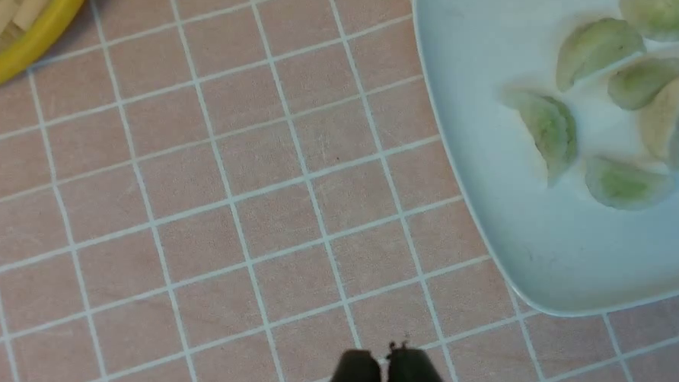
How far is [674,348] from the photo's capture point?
0.39 meters

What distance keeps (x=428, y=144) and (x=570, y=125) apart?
84mm

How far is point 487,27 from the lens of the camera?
42.8cm

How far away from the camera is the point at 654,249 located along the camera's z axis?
1.303 feet

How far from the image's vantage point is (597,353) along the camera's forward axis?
0.39m

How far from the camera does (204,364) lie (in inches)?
15.49

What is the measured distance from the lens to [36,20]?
1.364ft

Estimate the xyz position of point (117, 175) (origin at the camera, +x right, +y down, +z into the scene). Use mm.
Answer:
(-133, -9, 420)

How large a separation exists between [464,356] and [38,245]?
10.13 inches

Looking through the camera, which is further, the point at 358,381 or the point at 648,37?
the point at 648,37

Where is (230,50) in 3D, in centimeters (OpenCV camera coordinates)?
(-6.8, -8.7, 43.6)

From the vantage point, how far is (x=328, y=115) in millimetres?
425

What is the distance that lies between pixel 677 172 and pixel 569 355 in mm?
128

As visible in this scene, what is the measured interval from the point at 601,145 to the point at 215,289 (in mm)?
245

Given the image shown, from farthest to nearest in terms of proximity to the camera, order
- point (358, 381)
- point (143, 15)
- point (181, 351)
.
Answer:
1. point (143, 15)
2. point (181, 351)
3. point (358, 381)

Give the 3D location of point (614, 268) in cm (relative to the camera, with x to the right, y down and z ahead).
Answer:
(16.1, 4.6, 39.5)

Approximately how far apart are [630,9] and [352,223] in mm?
215

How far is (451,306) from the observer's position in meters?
0.40

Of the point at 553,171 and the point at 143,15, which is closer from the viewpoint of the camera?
the point at 553,171

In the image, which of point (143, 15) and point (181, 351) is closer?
point (181, 351)

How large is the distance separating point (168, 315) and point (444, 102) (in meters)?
0.20

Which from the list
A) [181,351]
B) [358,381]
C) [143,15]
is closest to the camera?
[358,381]

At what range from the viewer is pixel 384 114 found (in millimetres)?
424
